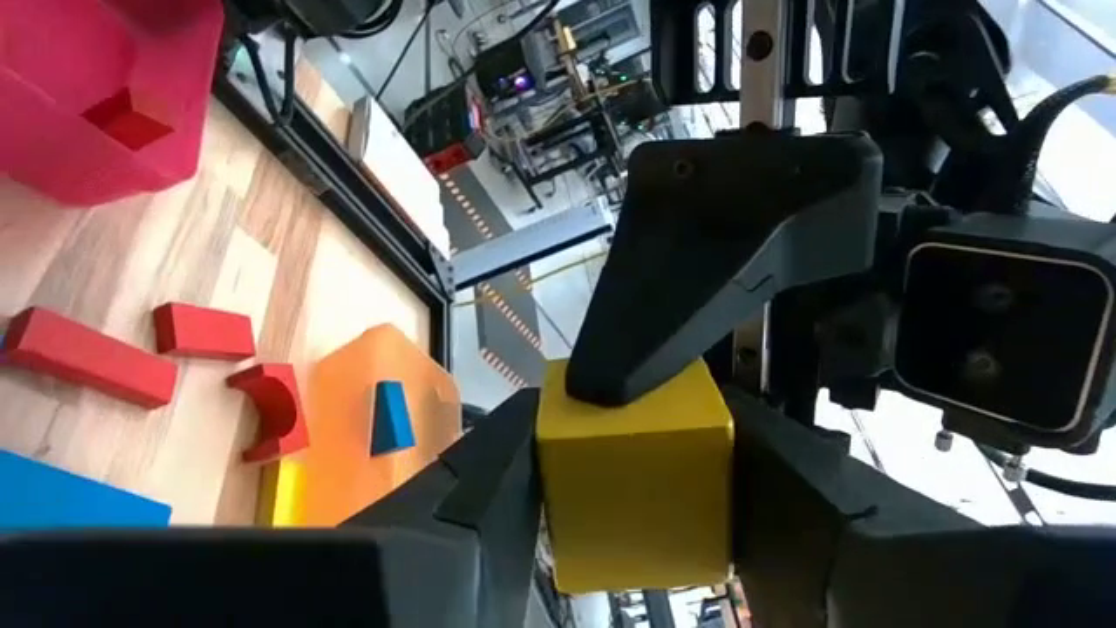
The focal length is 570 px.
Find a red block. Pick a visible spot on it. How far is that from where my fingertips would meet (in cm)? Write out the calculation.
Where the fingertips would meet: pixel (620, 413), depth ≈ 10.9 cm
Red block: pixel (53, 346), depth ≈ 26.7 cm
Forward = object depth − fingertip depth = 26.7 − 10.9 = 15.8 cm
Right of the fingertips ≈ -25.7 cm
Down from the fingertips ≈ -0.5 cm
Distance = √(forward² + right² + down²) = √(15.8² + (-25.7)² + (-0.5)²) = 30.2 cm
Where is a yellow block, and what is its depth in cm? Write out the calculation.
Pixel: (633, 459)
Edges: (543, 477), (730, 475)
Span in pixels = √((730 − 543)² + (477 − 475)²) = 187 px
Actual span ≈ 2.9 cm
Distance = focal length × actual span / span in pixels = 570 × 2.9 / 187 = 8.8 cm
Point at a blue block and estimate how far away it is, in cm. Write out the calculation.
Pixel: (393, 435)
Edges: (392, 381), (392, 450)
Span in pixels = 450 − 381 = 69 px
Actual span ≈ 6.1 cm
Distance = focal length × actual span / span in pixels = 570 × 6.1 / 69 = 50.4 cm
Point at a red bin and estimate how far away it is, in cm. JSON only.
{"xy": [107, 60], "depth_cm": 36.7}
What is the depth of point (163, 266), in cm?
35.7
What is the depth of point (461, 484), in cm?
6.8
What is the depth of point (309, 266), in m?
0.499
